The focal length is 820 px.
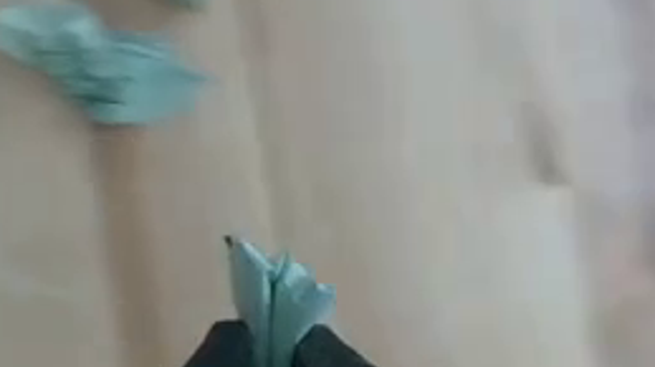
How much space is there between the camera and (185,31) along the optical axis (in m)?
0.20

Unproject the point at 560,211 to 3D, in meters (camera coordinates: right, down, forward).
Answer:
(0.064, 0.008, 0.242)

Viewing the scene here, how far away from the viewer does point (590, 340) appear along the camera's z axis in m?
0.24

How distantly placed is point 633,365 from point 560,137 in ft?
0.22

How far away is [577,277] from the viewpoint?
242mm

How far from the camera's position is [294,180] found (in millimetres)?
207

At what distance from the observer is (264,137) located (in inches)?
8.09

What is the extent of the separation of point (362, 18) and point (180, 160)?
0.06m

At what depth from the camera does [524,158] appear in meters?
0.24

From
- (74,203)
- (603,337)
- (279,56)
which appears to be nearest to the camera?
(74,203)

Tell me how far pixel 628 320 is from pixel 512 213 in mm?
48

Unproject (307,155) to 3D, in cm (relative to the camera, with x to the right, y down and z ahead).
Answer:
(-0.6, -0.7, 21.0)

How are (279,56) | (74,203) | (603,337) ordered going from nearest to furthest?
1. (74,203)
2. (279,56)
3. (603,337)

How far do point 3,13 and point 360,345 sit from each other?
0.12 m

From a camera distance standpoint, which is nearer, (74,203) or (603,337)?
(74,203)

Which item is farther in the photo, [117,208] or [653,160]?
[653,160]

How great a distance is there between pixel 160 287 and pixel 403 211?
0.07m

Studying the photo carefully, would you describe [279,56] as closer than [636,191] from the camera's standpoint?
Yes

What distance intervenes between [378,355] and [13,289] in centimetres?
9.1

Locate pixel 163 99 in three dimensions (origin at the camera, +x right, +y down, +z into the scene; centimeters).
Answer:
(-3.9, -1.9, 19.1)

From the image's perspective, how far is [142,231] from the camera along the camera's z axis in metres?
0.19

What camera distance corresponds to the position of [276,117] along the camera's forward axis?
0.21 m

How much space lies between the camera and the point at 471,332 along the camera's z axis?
0.734 feet
